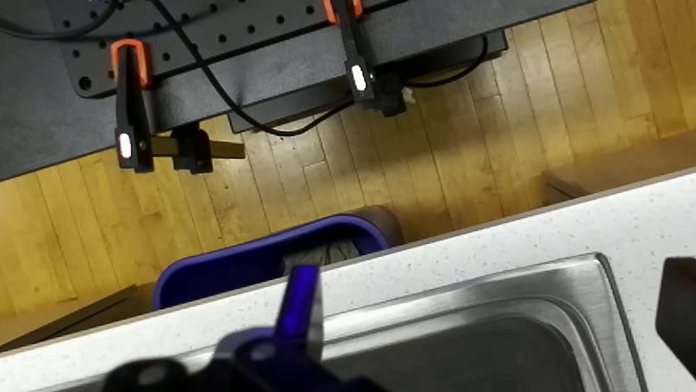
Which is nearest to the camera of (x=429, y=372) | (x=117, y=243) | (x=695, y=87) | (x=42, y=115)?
(x=42, y=115)

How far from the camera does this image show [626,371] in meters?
0.498

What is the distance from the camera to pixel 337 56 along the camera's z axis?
20.30 inches

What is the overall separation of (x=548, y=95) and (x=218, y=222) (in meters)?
0.842

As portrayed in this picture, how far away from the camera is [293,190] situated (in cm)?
154.0

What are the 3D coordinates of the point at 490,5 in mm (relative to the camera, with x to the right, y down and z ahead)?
(113, -150, 501)

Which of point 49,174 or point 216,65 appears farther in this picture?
point 49,174

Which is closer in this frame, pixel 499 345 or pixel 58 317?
pixel 499 345

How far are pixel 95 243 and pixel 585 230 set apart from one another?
142.2 centimetres

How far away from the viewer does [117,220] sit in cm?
163.1

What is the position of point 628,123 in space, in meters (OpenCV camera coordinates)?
(0.623, -0.160, 1.387)

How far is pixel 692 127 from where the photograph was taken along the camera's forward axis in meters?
1.364

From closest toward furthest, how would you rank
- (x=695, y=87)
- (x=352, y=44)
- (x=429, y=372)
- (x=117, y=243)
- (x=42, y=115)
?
1. (x=352, y=44)
2. (x=42, y=115)
3. (x=429, y=372)
4. (x=695, y=87)
5. (x=117, y=243)

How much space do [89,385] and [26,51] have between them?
0.309 m

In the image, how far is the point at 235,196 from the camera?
156.8 cm

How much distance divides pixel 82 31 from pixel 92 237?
1215 millimetres

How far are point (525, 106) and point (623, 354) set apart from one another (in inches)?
39.43

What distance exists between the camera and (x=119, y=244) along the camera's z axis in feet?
5.365

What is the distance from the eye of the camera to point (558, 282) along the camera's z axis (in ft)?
1.656

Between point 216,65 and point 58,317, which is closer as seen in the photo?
point 216,65

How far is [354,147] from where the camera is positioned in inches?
59.28

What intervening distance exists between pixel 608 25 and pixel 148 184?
115.0 cm

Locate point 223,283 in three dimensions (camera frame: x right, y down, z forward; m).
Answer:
(-0.204, 0.144, 1.036)
